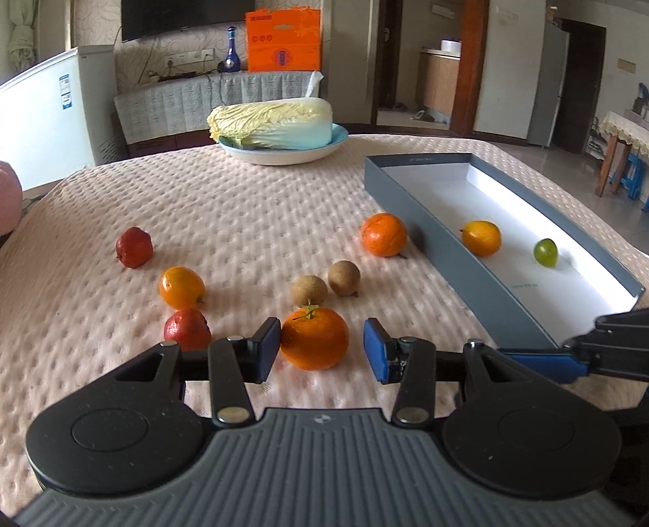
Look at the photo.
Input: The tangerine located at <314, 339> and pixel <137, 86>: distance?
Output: around 2.254 m
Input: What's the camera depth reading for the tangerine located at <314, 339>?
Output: around 0.151 m
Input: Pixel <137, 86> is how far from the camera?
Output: around 1.562 m
